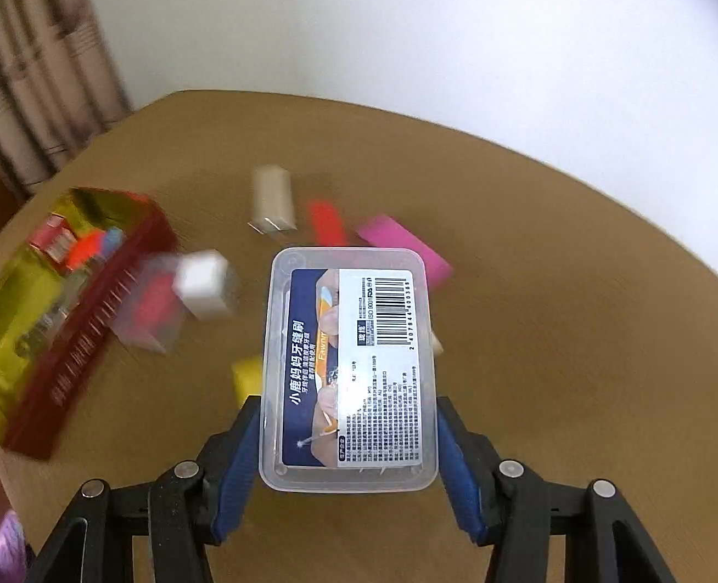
### So how far away from us is pixel 610,436 in this picture? Give it in cm. Digits only.
16.4

### Can you see whether pixel 331,366 or pixel 456,253 is farther from the camera?
pixel 456,253

### Need the camera-distance difference: pixel 514,118 minus pixel 632,358. Give it in cm. Digits only.
13.0

### Estimate the distance from the camera to pixel 505,276. Give it in cm. Digits only.
24.0

### Tell me the distance from the camera to pixel 205,277. Give it in cm. Digits only.
21.5

### Q: distance between pixel 505,276 and pixel 514,118? Give it in cm. Digits only.
21.7

